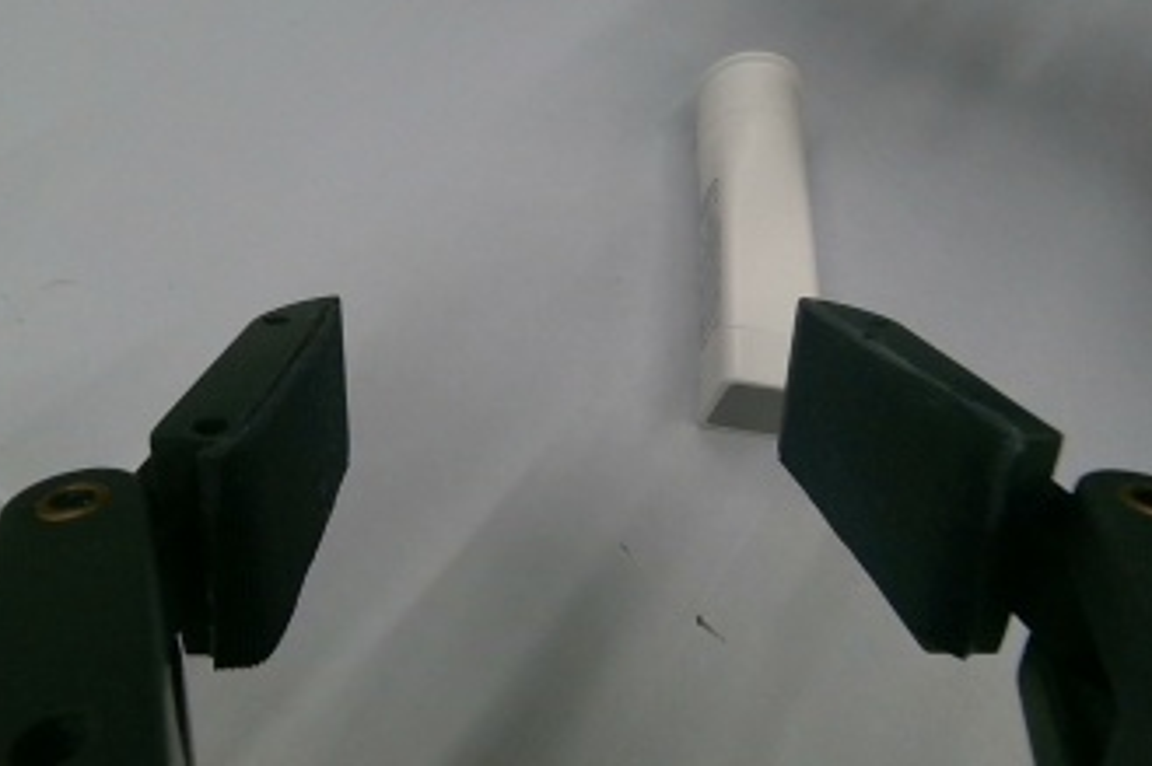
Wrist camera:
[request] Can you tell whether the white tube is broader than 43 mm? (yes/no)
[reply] No.
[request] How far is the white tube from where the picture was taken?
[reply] Around 156 mm.
